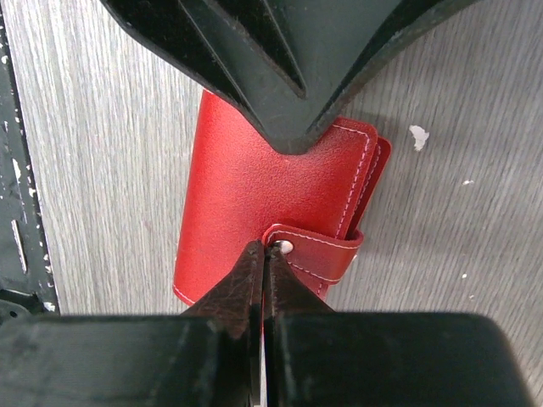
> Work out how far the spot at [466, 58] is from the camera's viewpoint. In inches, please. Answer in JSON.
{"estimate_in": 5.2}
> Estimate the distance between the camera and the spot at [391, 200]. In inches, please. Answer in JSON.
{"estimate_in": 6.2}
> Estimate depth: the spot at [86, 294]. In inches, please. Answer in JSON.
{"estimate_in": 9.0}
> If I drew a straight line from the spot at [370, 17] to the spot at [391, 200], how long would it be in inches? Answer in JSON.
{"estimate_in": 3.8}
